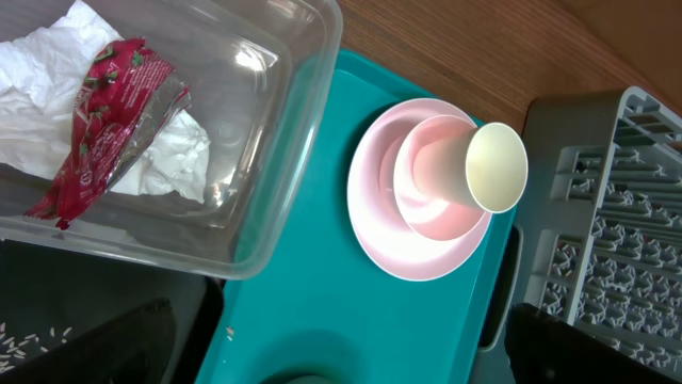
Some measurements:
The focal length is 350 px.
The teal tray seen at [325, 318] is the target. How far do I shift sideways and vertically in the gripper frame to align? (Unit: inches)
It's 0.7 in to the left and 7.5 in down in the gripper's frame.

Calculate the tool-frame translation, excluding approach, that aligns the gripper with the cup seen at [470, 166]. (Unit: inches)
The sideways and vertical offset from the gripper's axis to the cup seen at [470, 166] is 4.3 in to the right and 1.5 in down.

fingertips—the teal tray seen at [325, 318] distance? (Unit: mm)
That's about 264 mm.

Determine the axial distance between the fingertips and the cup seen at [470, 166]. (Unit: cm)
20.7 cm from the fingertips.

